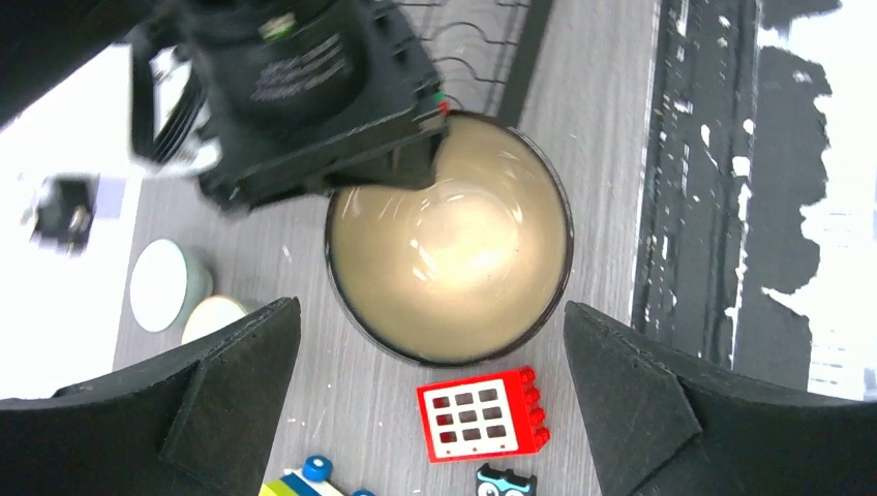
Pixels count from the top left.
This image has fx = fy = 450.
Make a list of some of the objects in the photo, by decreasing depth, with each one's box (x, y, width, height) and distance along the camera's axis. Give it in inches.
- metal wire rack: [397, 0, 134, 116]; 16.1 in
- red toy brick: [417, 367, 133, 96]; 14.0 in

